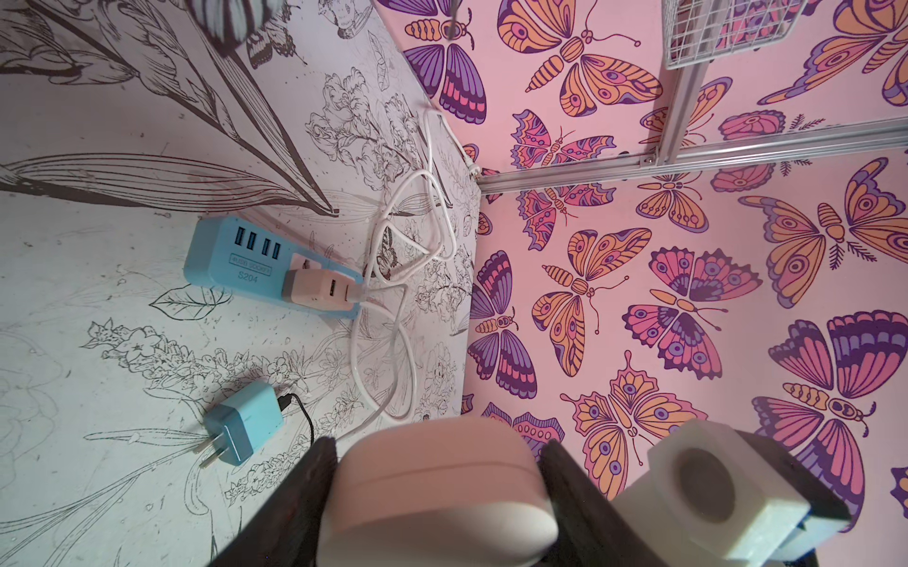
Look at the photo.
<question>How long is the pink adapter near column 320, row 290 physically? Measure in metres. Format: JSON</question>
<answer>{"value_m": 0.066}</answer>
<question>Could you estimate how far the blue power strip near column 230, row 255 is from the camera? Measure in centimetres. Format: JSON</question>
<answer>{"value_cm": 22.9}</answer>
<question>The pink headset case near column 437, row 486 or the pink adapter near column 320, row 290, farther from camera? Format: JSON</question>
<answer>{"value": "pink adapter"}</answer>
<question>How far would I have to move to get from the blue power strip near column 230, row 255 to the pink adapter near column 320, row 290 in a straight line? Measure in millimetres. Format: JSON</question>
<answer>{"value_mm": 66}</answer>
